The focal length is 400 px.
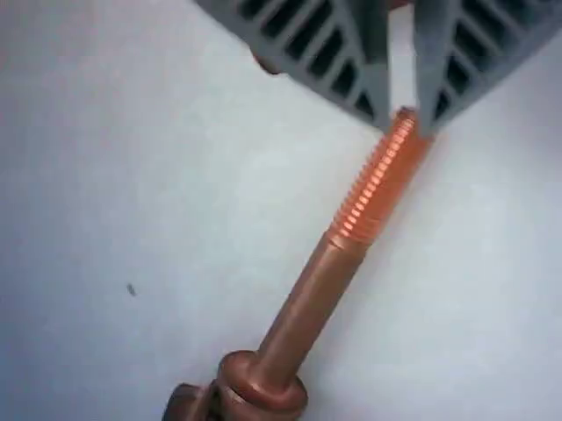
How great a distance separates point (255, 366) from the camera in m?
0.143

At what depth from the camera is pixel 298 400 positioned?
14.4 cm
